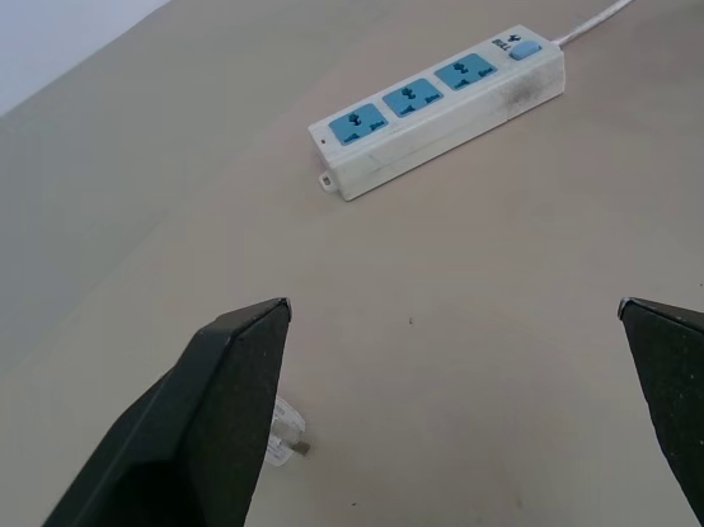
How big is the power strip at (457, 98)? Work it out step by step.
Physical span: about 17.1 cm
Edge pixels: (325, 165), (558, 48)
Span in pixels = sqrt((558 - 325)^2 + (165 - 48)^2) = 261 px
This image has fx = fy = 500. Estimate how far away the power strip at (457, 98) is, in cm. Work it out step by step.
Depth = focal length * physical span / span in pixels = 500 * 17.1 / 261 = 32.8 cm
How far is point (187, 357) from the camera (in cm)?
7.1
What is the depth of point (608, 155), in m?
0.30
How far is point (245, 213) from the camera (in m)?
0.36
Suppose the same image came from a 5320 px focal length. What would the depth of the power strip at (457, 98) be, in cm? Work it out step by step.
Depth = focal length * physical span / span in pixels = 5320 * 17.1 / 261 = 348.6 cm
